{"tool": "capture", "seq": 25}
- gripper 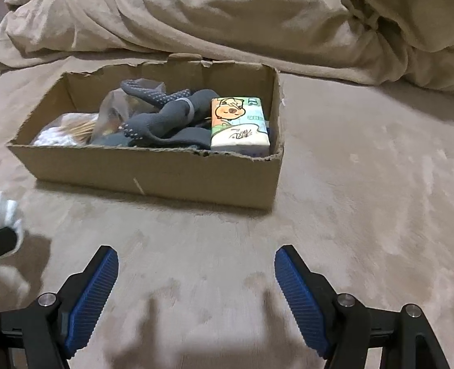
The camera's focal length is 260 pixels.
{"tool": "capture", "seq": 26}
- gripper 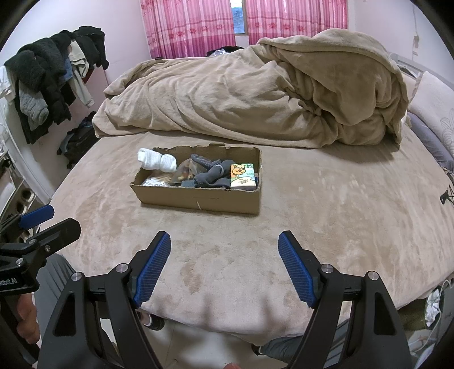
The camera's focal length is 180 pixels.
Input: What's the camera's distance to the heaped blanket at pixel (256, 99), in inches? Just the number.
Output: 15.8
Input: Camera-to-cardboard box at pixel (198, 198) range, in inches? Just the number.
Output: 12.1
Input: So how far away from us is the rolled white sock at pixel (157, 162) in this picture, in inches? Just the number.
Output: 13.3
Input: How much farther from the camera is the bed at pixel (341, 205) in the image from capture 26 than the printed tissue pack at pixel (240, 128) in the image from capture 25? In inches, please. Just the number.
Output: 4.6
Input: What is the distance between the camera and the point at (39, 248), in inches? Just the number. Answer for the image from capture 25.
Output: 7.4
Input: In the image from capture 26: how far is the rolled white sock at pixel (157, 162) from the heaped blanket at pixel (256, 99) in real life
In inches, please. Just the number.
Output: 11.1
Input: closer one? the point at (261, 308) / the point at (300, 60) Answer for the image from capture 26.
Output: point at (261, 308)
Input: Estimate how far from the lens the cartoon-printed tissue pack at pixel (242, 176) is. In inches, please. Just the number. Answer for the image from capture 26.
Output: 12.7
